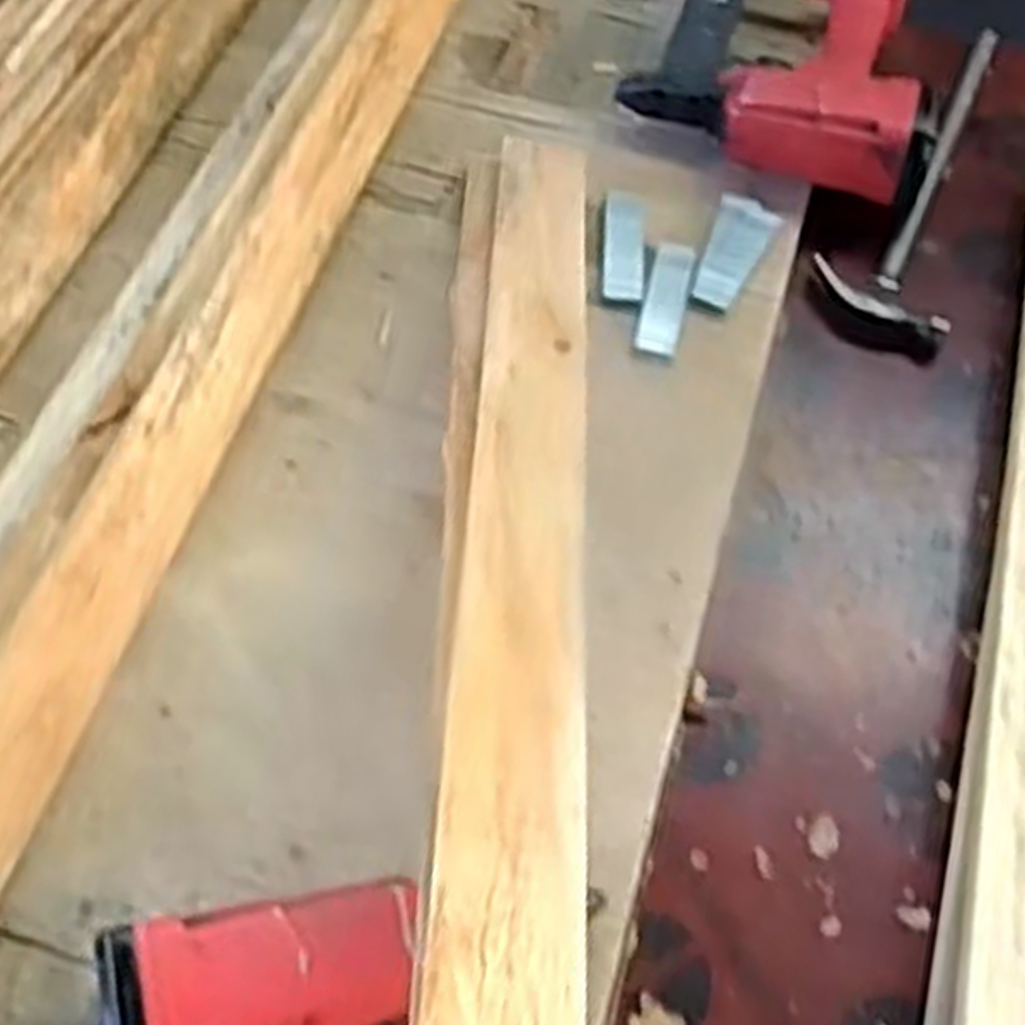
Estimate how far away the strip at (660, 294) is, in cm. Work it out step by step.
Edge pixels: (678, 245), (651, 358)
Physical size across the view ≈ 8.3 cm
Size in the image = √((678 - 651)² + (358 - 245)²) = 116 px
Focal length ≈ 1350 px
Depth = focal length · physical size / size in the image = 1350 · 8.3 / 116 = 96.6 cm
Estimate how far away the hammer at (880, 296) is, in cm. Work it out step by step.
Edge pixels: (983, 31), (928, 363)
Physical size across the view ≈ 26.2 cm
Size in the image = √((983 - 928)² + (363 - 31)²) = 337 px
Depth = focal length · physical size / size in the image = 1350 · 26.2 / 337 = 105.0 cm
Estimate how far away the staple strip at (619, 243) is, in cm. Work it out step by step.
Edge pixels: (624, 195), (622, 307)
Physical size across the view ≈ 8.2 cm
Size in the image = √((624 - 622)² + (307 - 195)²) = 112 px
Depth = focal length · physical size / size in the image = 1350 · 8.2 / 112 = 98.8 cm
